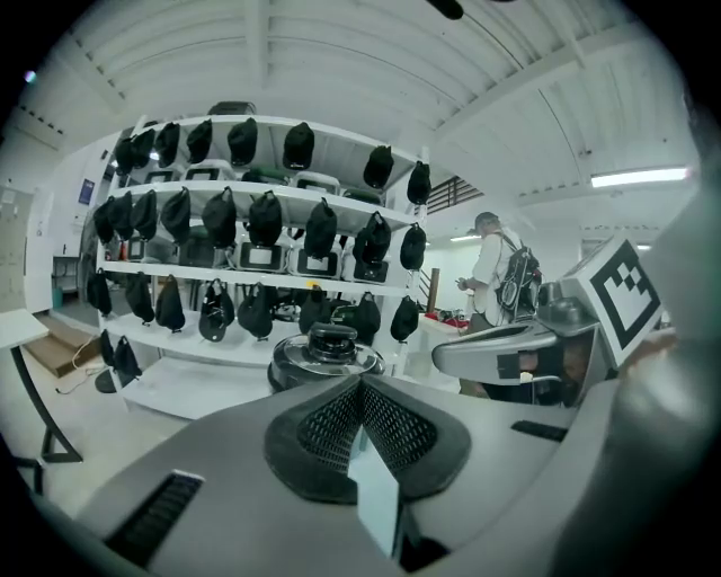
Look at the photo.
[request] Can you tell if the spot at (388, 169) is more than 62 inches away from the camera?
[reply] no
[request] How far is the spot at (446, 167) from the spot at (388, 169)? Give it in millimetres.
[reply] 1714 millimetres
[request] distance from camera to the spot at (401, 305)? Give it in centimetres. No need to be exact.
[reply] 92 centimetres
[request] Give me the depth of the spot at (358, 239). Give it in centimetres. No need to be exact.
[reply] 80 centimetres
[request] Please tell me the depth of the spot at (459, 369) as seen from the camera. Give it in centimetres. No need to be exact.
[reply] 12 centimetres
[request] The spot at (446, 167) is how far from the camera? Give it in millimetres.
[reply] 1801 millimetres
